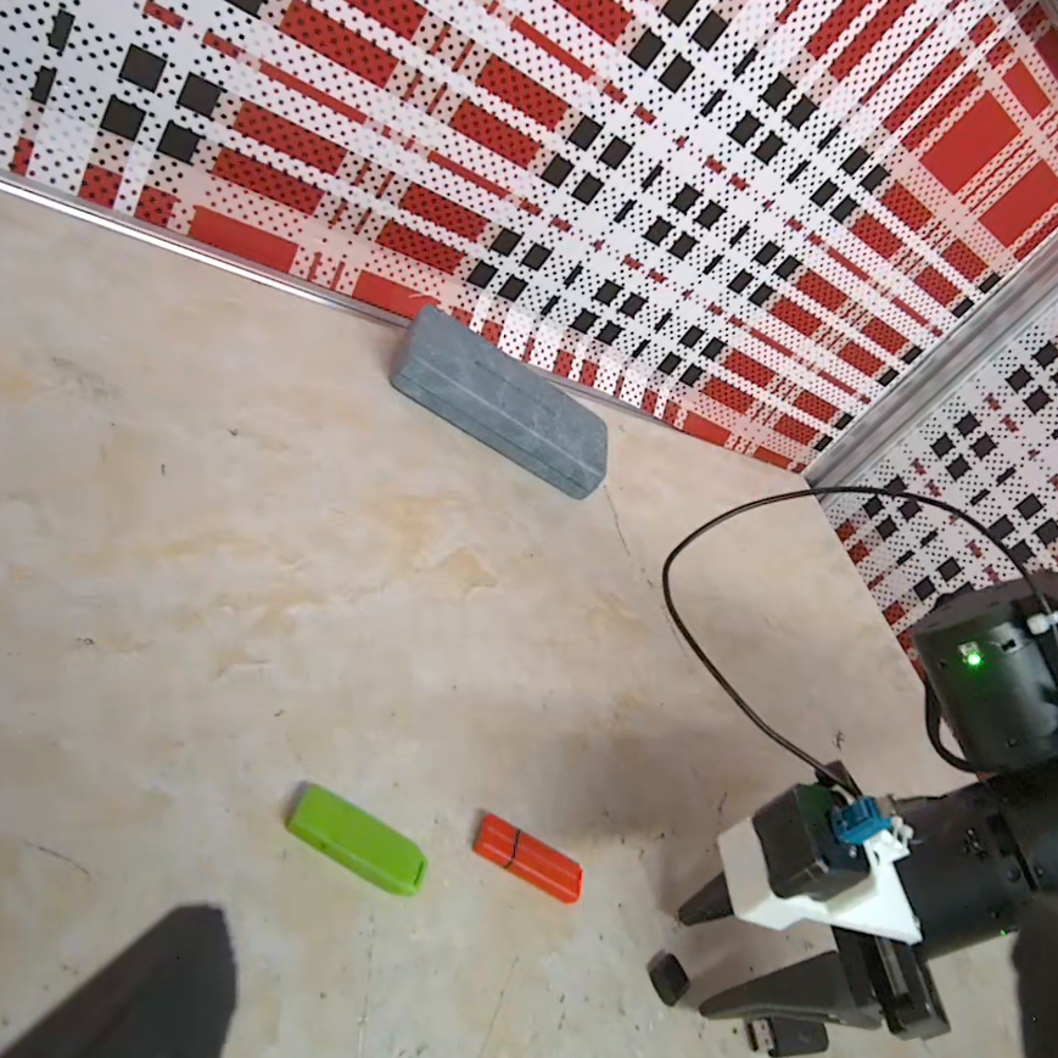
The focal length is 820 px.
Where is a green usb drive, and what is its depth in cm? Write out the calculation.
Position in the image: (332, 827)
Opposite edges: (297, 804), (422, 880)
Apparent size = √((422 - 297)² + (880 - 804)²) = 146 px
Real size ≈ 5.8 cm
Depth = focal length · real size / apparent size = 820 · 5.8 / 146 = 32.6 cm
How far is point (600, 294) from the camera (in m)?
0.709
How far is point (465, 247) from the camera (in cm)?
63.1
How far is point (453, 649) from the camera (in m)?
0.437
